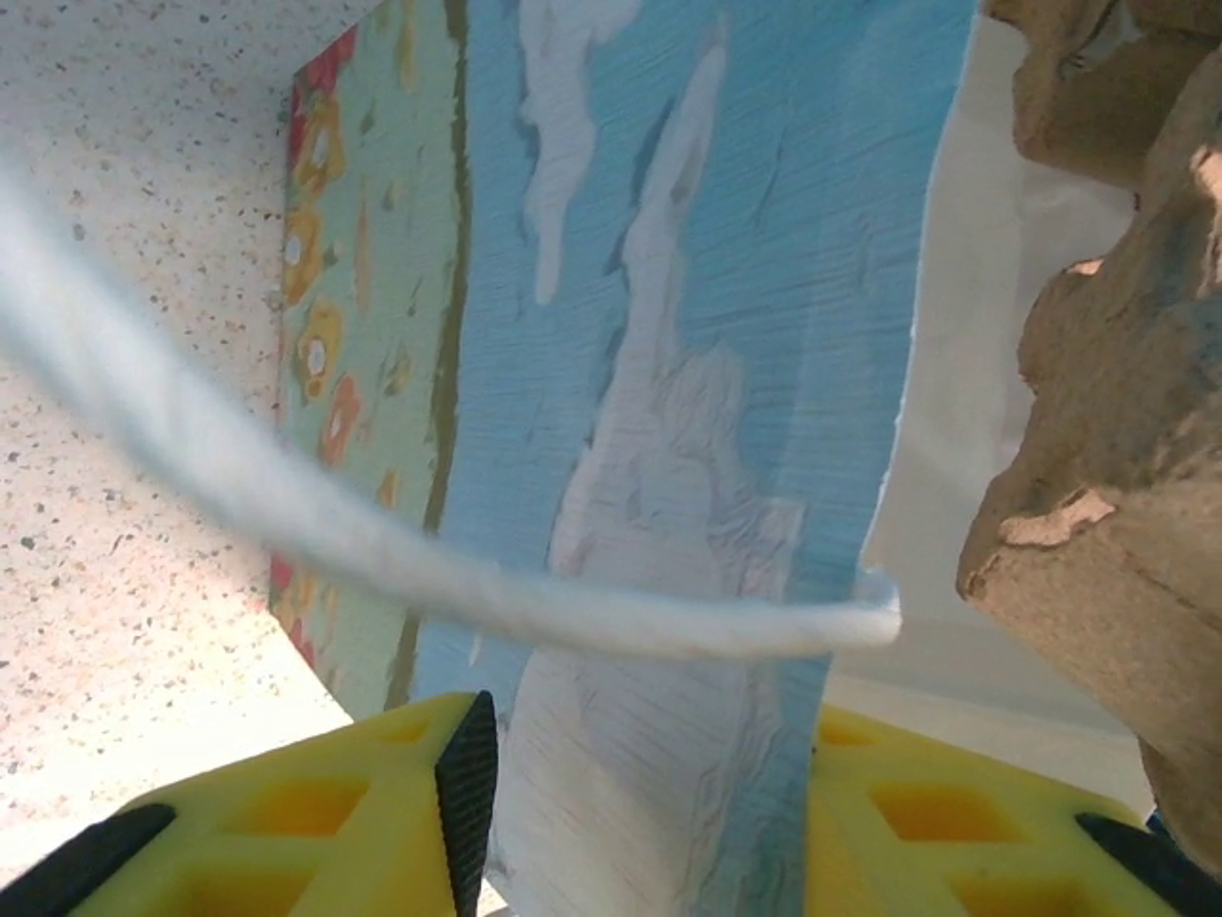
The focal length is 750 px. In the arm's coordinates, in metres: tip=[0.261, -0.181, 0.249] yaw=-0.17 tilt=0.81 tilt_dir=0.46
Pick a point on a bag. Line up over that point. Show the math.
Bag: pixel (726, 344)
Where the gripper would land: (621, 730)
Offset right in the picture: about 0.006 m
Offset up in the picture: about 0.048 m
Picture right, in the arm's axes = (cos(yaw), sin(yaw)) = (cos(-0.17), sin(-0.17)) = (0.986, -0.169)
Picture up, in the arm's axes = (-sin(yaw), cos(yaw)) = (0.169, 0.986)
Move = offset right * picture right + offset up * picture up = 0.006 * (0.986, -0.169) + 0.048 * (0.169, 0.986) = (0.014, 0.046) m
Target = tip + move = (0.261, -0.181) + (0.014, 0.046) = (0.275, -0.135) m
Distance to move = sqrt(0.014^2 + 0.046^2) = 0.048 m
Lined up to begin with (within 0.02 m)? 0.048 >= 0.02, so no
